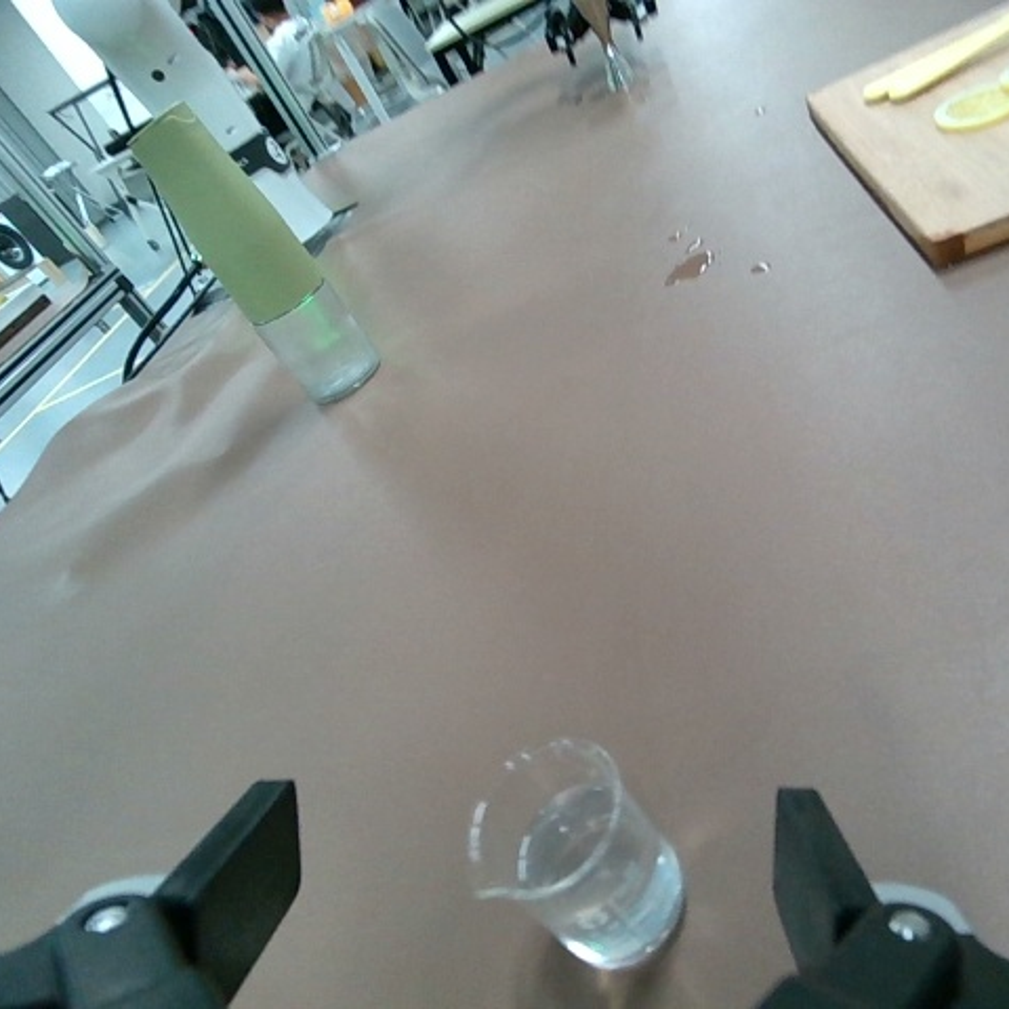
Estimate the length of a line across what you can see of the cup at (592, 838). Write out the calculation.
True size ≈ 4.2 cm
Opposite edges: (542, 923), (623, 788)
Size in pixels = √((623 − 542)² + (923 − 788)²) = 157 px
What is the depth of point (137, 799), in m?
0.404
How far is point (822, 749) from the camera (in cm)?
27.1
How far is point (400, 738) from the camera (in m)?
0.359
